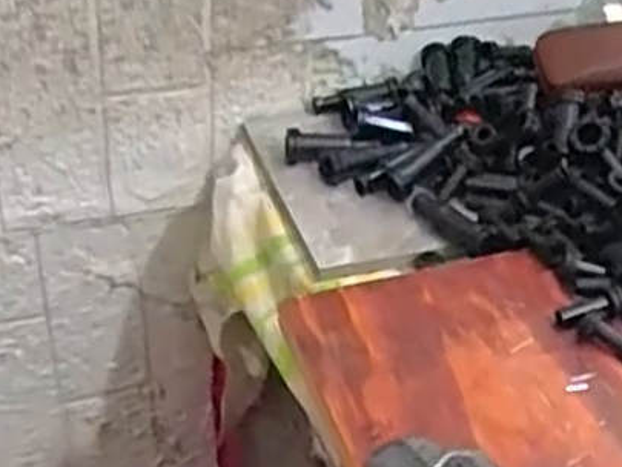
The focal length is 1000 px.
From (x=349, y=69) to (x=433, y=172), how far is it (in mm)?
145

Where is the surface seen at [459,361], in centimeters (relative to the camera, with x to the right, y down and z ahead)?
(8.0, 6.8, 53.4)

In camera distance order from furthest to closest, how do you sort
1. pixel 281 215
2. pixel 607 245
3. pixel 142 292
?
1. pixel 142 292
2. pixel 281 215
3. pixel 607 245

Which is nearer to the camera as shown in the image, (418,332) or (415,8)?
(418,332)

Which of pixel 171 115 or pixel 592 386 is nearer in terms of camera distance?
pixel 592 386

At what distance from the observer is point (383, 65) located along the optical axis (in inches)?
31.17

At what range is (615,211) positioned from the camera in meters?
0.61

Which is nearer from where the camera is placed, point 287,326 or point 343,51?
point 287,326

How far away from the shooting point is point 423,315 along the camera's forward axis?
56.5cm

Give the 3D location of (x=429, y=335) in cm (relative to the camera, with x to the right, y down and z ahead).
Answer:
(6.5, 5.6, 55.2)

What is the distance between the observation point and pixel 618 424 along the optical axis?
502 millimetres

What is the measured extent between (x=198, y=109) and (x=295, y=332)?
0.27m

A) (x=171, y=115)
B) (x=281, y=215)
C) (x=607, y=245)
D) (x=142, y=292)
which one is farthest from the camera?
(x=142, y=292)

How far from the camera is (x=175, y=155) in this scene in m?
0.78

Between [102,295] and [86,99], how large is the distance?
184mm

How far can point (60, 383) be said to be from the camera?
871 millimetres

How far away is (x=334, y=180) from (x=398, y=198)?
0.05m

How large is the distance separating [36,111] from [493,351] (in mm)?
377

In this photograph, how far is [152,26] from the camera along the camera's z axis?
0.71 m

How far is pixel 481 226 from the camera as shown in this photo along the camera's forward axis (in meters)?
0.62

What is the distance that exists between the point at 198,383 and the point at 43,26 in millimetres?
371

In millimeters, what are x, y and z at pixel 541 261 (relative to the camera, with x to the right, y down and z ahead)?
(140, 17, 601)

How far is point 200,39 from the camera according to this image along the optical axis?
0.73 m
